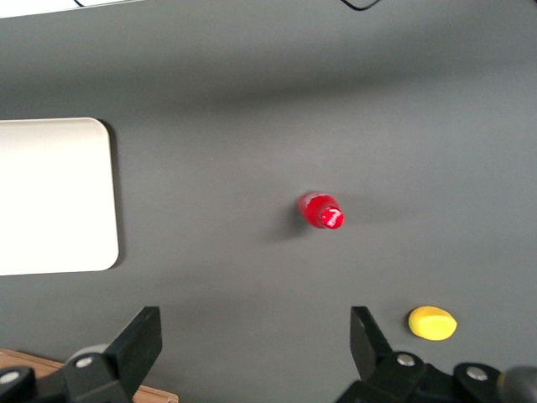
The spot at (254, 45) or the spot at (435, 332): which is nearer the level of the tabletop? The spot at (254, 45) is lower.
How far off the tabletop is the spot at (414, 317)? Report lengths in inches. It's 1.0 inches up.
